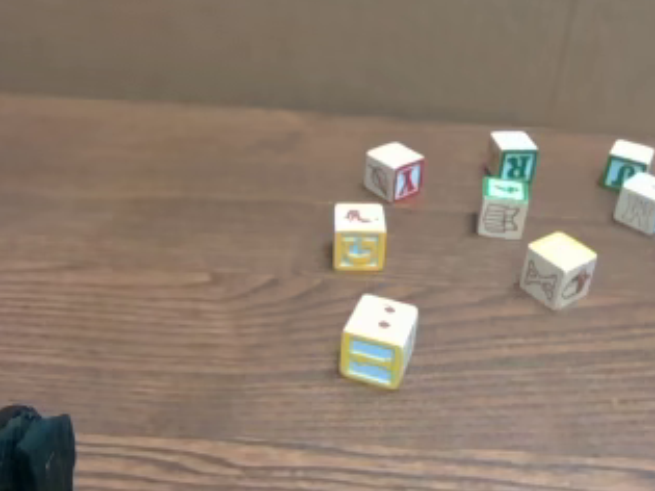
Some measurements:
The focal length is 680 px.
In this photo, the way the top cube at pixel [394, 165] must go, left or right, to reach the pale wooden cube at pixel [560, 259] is right.
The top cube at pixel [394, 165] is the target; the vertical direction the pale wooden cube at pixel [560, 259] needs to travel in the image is up.
